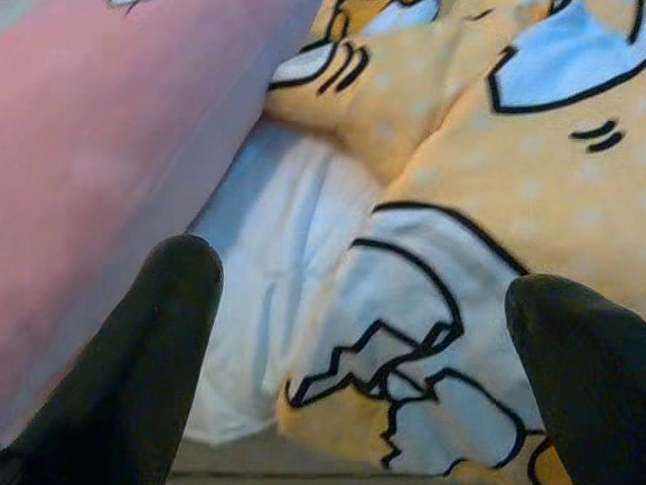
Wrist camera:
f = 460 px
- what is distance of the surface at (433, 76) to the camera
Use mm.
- It's 279 millimetres away.
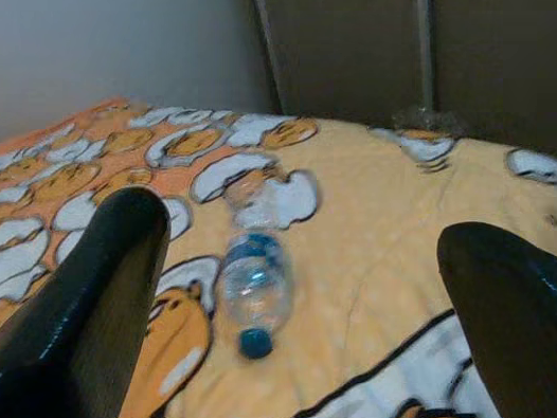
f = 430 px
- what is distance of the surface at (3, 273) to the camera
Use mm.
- It's 556 millimetres away.
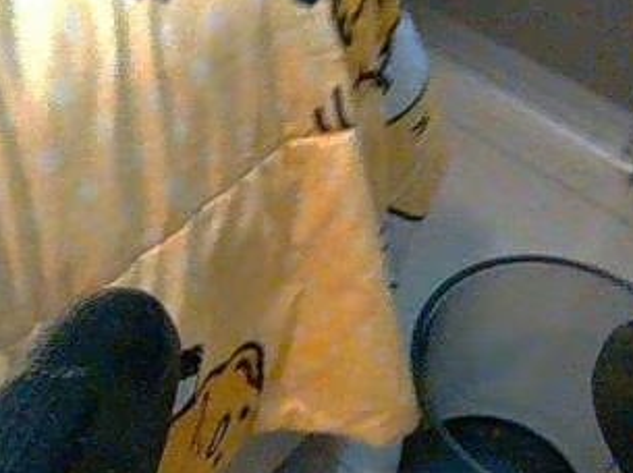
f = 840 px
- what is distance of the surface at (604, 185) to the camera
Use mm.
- It's 1172 millimetres away.
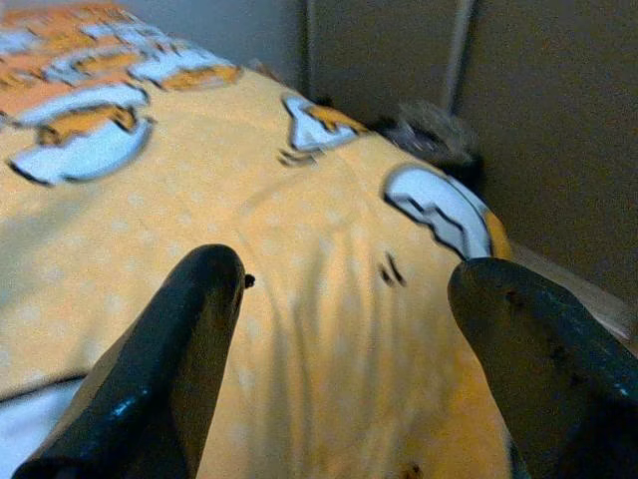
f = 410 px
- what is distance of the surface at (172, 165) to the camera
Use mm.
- It's 354 millimetres away.
